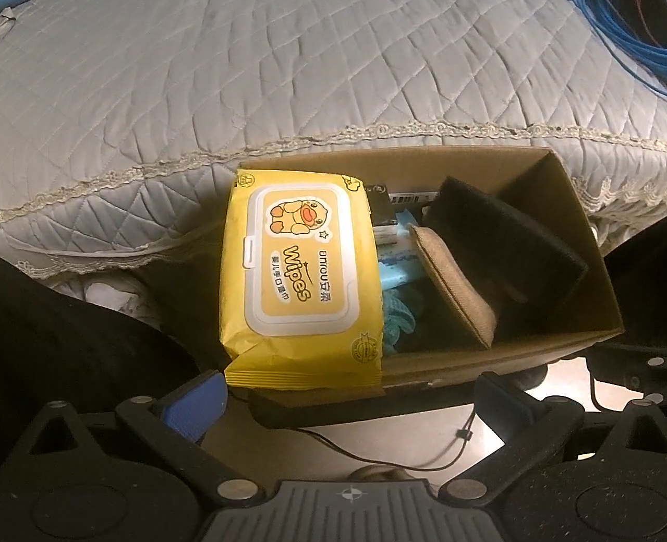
Operator: depth of the wipes seen at (302, 272)
Use inches. Just the number.
Robot: 8.3
Operator: does the spot at (416, 164) exceed 6 inches in distance from the camera
Robot: Yes
Operator: From the camera, how far is the spot at (43, 148) (inches)? Just the number.
Robot: 11.8
Operator: i need the depth for the spot at (548, 47)
Use inches. Just the number.
Robot: 15.1
Operator: Is the spot at (492, 268) less than 5 inches away from where the picture was taken?
Robot: No
